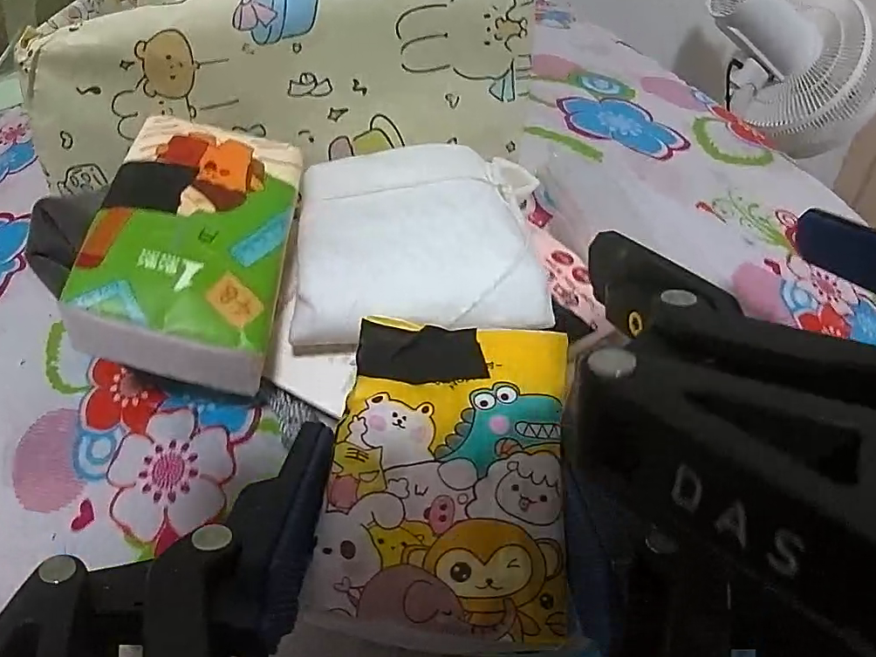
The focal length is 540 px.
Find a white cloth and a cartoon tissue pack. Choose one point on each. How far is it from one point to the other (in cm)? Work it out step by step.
White cloth: at (415, 233), depth ≈ 15.0 cm
Cartoon tissue pack: at (173, 284), depth ≈ 11.4 cm
Offset across the image ≈ 5.7 cm
Depth offset = 15.0 - 11.4 = 3.6 cm
Total distance = sqrt(offset across the image^2 + depth offset^2) = sqrt(5.7^2 + 3.6^2) = 6.7 cm
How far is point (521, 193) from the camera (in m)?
0.191
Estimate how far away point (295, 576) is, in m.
0.078
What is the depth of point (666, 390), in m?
0.064
